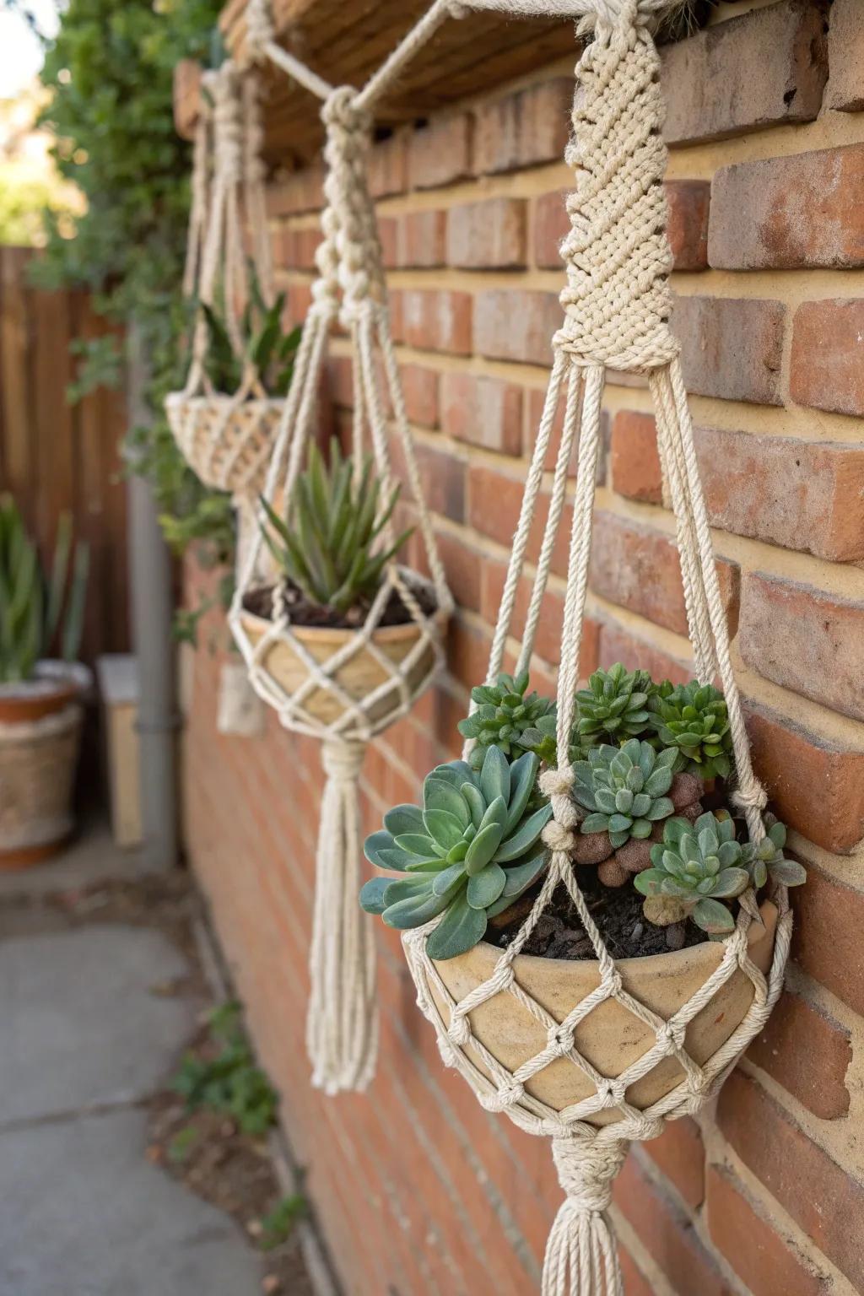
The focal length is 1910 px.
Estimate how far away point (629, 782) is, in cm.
104.6
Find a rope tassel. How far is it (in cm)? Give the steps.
Pixel: (342, 936)
Opposite edges: (337, 739), (342, 1092)
Apparent size = √((342 − 337)² + (1092 − 739)²) = 353 px
Physical size ≈ 29.6 cm
Distance = focal length × physical size / apparent size = 1910 × 29.6 / 353 = 160.2 cm
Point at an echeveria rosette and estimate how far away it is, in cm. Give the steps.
Pixel: (459, 850)
Opposite edges: (399, 926), (534, 754)
Apparent size = √((534 − 399)² + (926 − 754)²) = 219 px
Physical size ≈ 12.0 cm
Distance = focal length × physical size / apparent size = 1910 × 12.0 / 219 = 104.7 cm
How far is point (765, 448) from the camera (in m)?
1.113
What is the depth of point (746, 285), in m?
1.124
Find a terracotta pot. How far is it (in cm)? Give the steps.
Pixel: (607, 1020)
Opposite edges: (443, 1020), (752, 1000)
Apparent size = √((752 − 443)² + (1020 − 1000)²) = 310 px
Physical size ≈ 17.0 cm
Distance = focal length × physical size / apparent size = 1910 × 17.0 / 310 = 104.7 cm
